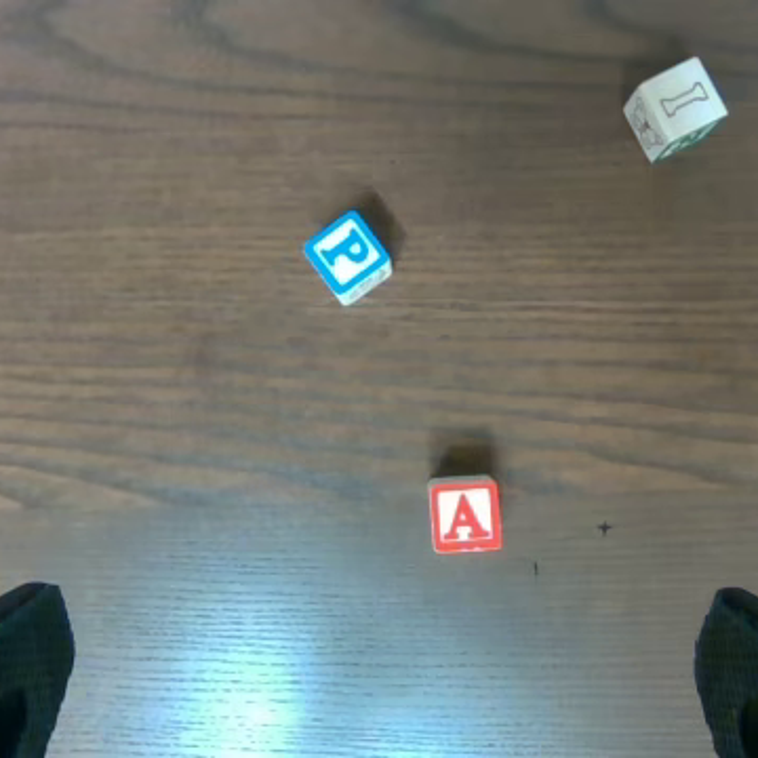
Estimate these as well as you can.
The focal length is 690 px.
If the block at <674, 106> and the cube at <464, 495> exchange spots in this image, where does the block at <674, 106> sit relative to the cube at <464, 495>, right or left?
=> Left.
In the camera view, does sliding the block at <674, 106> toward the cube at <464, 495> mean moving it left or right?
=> Left.
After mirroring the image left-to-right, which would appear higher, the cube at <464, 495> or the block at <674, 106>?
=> The block.
